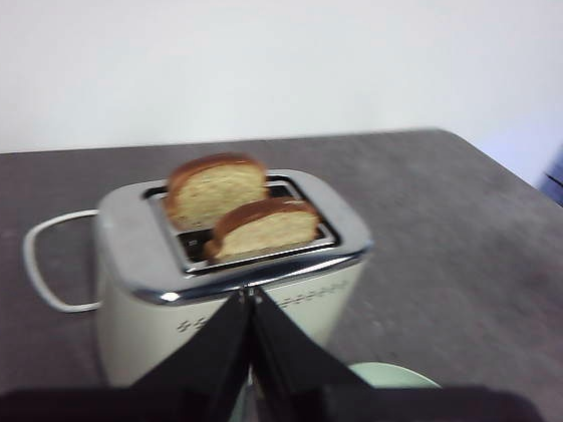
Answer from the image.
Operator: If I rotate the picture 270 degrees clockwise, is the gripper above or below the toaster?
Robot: above
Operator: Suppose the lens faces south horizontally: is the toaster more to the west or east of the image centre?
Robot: east
